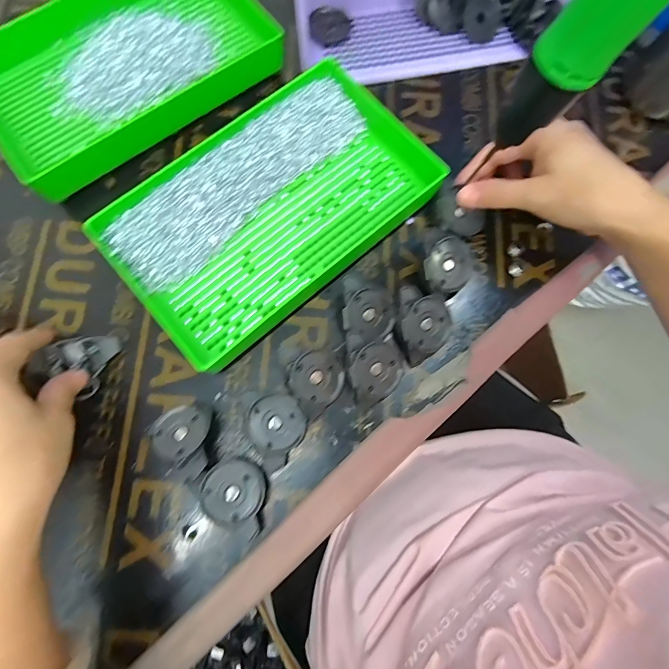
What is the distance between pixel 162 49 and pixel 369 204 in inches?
9.11

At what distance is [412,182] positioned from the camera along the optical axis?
327mm

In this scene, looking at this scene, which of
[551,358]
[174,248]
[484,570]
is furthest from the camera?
[551,358]

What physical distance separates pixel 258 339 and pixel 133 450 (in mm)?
124

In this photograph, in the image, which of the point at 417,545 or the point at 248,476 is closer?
the point at 248,476

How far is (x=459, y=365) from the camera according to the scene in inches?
11.87

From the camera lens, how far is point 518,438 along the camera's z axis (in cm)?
36.9

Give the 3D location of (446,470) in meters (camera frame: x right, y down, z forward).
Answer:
(0.100, 0.122, 0.344)

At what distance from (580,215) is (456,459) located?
0.223 m

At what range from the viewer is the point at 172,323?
0.900ft

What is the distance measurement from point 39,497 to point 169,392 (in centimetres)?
11.1

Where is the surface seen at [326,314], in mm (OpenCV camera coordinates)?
(-7, -16, 316)

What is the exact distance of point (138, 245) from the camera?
299mm

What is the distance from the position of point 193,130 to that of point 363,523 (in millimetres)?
392

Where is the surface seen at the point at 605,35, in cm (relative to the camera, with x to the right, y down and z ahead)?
(11.1, -12.3, 15.7)

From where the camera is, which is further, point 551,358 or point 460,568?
point 551,358

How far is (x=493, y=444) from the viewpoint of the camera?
362mm

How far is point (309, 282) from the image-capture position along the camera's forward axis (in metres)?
0.309

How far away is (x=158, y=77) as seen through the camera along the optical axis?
33.8 cm

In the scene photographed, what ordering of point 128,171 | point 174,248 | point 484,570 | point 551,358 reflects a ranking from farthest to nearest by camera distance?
point 551,358
point 128,171
point 174,248
point 484,570

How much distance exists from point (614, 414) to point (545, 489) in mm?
931

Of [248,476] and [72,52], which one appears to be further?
[72,52]

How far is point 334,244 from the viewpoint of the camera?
316mm
